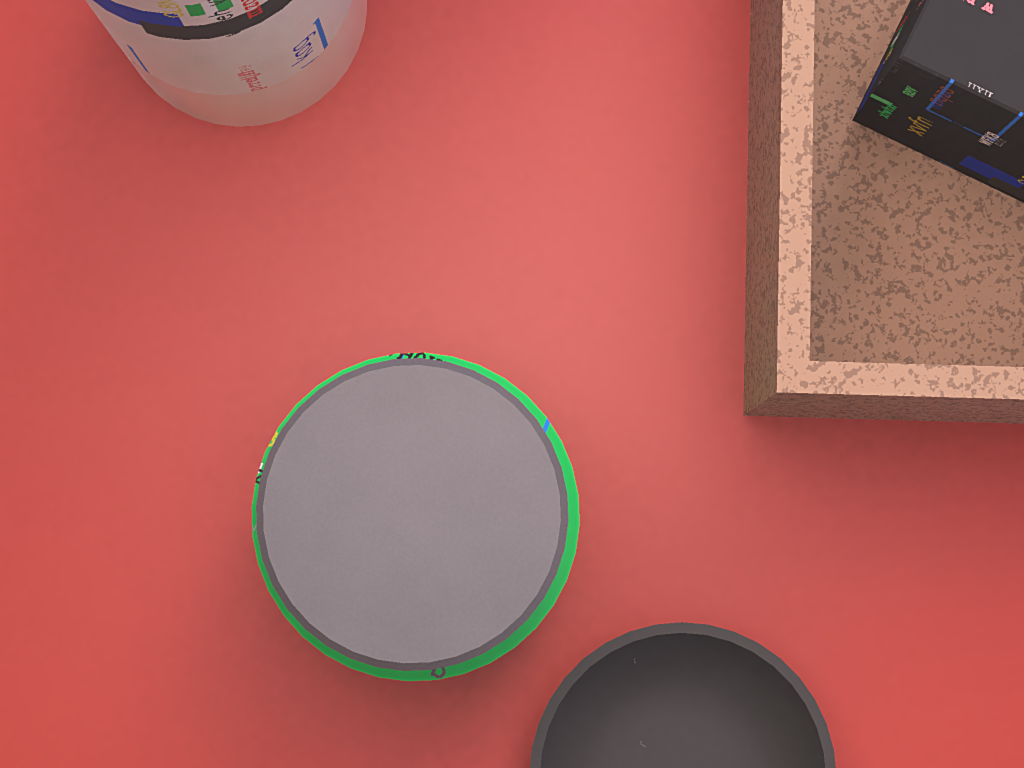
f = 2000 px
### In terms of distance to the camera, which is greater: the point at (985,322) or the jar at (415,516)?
The point at (985,322), I'd say.

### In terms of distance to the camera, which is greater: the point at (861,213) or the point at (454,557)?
The point at (861,213), I'd say.

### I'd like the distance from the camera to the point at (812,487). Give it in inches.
The point at (812,487) sits about 23.5 inches away.

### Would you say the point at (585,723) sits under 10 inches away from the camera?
no

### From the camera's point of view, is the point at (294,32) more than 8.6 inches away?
yes

